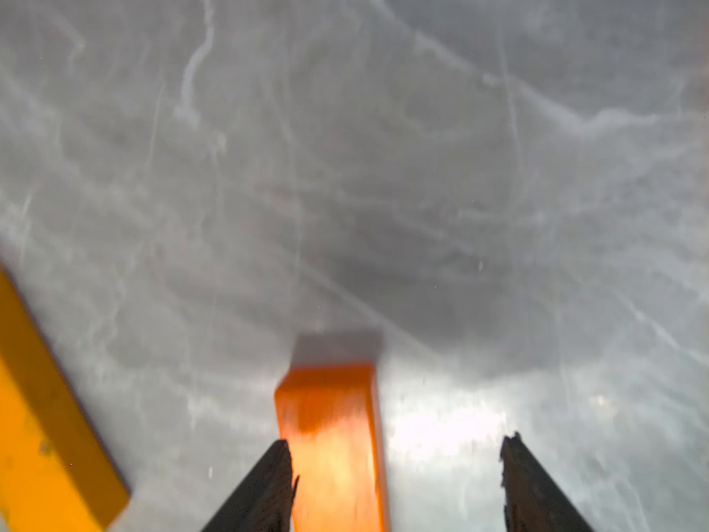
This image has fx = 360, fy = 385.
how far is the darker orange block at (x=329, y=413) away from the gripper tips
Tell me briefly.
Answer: 2.6 cm from the fingertips.
